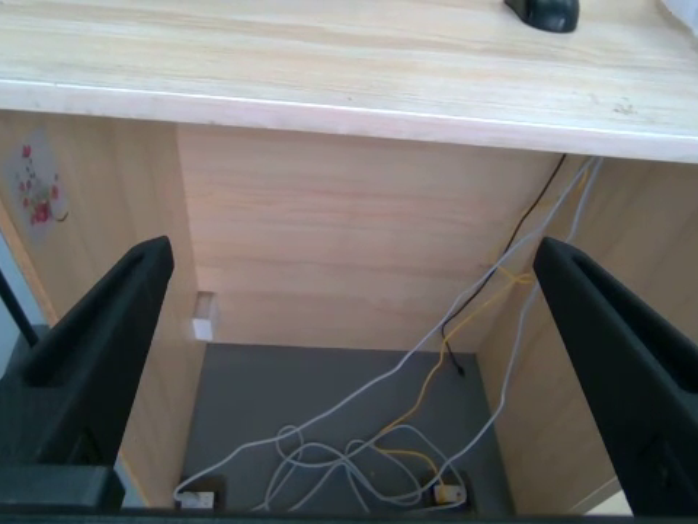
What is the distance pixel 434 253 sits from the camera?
1078 mm

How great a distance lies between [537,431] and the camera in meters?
1.042

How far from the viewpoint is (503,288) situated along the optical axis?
116.3cm

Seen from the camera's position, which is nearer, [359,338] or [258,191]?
[258,191]

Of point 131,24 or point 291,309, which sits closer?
point 131,24

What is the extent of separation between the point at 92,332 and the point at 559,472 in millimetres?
1063

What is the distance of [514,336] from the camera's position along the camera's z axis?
3.790 ft

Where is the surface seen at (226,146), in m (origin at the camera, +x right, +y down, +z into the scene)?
(-0.218, -0.205, 0.861)

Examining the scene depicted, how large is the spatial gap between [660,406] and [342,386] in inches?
46.93

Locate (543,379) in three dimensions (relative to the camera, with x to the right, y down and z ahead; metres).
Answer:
(0.401, 0.243, 1.032)

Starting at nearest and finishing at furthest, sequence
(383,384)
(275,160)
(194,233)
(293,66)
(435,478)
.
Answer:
(293,66) < (275,160) < (194,233) < (435,478) < (383,384)

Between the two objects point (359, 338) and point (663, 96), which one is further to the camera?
point (359, 338)

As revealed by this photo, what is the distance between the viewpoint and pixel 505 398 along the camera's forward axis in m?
1.181

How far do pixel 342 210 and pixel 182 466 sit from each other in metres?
0.659

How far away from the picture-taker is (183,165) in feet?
2.891

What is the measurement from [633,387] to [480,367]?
4.188ft

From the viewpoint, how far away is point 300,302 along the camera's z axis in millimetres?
1173

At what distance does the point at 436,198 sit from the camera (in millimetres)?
971

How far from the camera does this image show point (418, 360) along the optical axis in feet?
4.322

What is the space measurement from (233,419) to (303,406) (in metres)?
0.170

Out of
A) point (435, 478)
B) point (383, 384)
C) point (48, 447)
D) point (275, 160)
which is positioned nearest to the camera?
point (48, 447)

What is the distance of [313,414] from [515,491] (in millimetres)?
490

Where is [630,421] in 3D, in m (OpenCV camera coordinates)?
(0.055, 0.031, 0.098)
